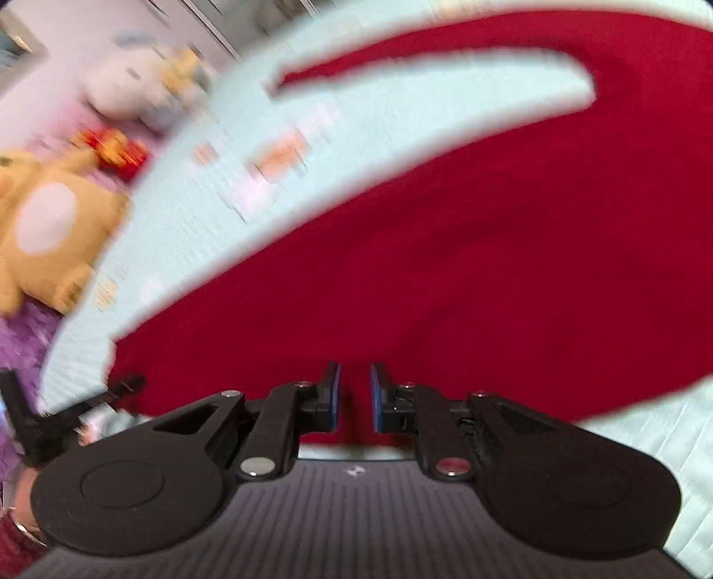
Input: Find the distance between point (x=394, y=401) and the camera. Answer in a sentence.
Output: In this image, the depth of point (x=394, y=401) is roughly 97 millimetres.
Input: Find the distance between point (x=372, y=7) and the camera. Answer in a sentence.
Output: In this image, the depth of point (x=372, y=7) is roughly 670 millimetres.
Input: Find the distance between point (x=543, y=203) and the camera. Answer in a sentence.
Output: In this image, the depth of point (x=543, y=203) is roughly 162 millimetres.
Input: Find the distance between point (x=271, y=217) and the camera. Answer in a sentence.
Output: In this image, the depth of point (x=271, y=217) is roughly 315 millimetres.
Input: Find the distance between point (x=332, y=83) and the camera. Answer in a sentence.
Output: In this image, the depth of point (x=332, y=83) is roughly 435 millimetres.
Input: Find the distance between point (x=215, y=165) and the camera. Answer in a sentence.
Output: In this image, the depth of point (x=215, y=165) is roughly 516 millimetres.
